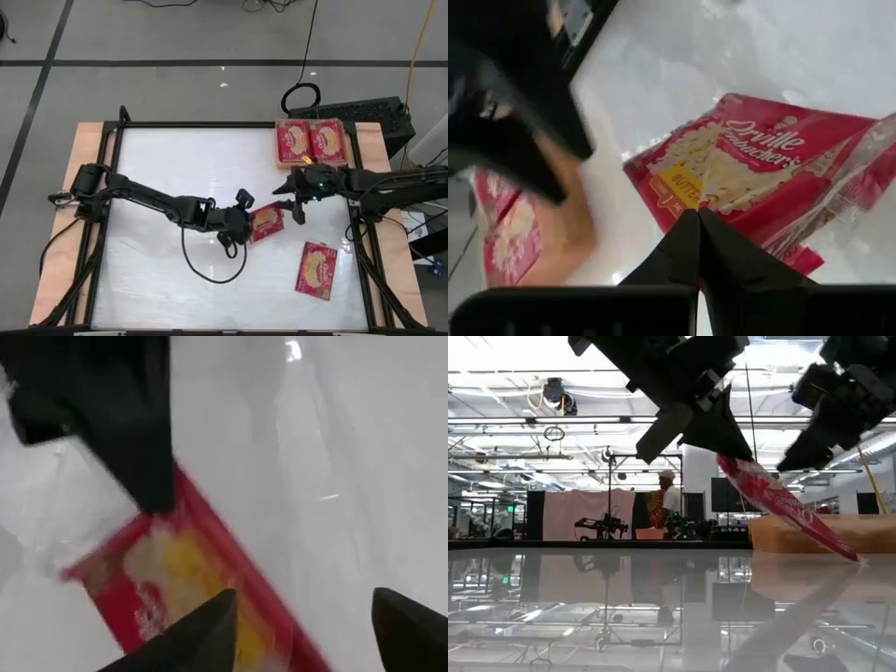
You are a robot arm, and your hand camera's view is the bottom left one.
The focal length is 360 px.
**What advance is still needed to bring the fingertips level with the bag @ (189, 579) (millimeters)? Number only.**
48

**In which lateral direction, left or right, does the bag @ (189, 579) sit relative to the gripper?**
left

